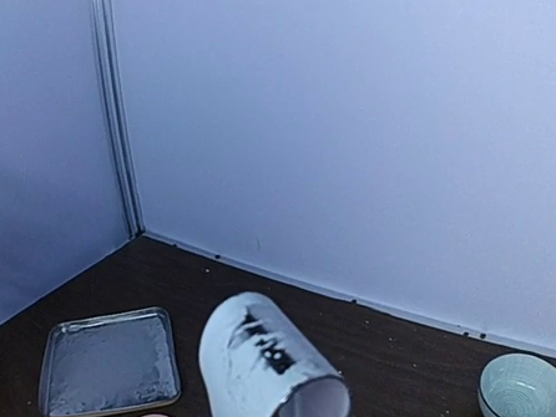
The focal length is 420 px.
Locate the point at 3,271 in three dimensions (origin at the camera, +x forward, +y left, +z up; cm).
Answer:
(62.1, 47.5, -11.0)

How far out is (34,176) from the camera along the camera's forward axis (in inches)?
25.71

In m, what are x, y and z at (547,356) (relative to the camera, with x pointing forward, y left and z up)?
(0.480, -0.374, -0.205)

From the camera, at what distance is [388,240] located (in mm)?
589

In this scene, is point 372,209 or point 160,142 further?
point 160,142

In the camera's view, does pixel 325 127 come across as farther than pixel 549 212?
Yes

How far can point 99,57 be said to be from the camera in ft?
2.342

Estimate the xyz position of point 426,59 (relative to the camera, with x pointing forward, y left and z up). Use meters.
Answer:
(0.464, -0.178, 0.178)

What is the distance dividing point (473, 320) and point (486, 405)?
215 mm

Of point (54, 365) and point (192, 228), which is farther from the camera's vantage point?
point (192, 228)

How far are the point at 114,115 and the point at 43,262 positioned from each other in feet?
1.020

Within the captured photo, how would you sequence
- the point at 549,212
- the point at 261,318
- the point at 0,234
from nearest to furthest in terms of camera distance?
the point at 261,318 → the point at 549,212 → the point at 0,234

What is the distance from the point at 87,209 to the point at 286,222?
1.294ft

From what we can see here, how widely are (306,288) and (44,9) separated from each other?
0.649 m

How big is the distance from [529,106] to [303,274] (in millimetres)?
433

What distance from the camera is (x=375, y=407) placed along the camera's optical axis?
446 mm

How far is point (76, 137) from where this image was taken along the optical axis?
2.354 ft

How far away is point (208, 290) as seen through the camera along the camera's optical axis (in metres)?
0.666

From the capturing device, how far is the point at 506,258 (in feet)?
1.649

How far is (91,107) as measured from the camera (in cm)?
73.2

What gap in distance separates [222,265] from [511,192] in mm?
482

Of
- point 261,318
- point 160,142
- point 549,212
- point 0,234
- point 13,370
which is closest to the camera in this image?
point 261,318

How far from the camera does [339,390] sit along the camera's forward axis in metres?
0.069
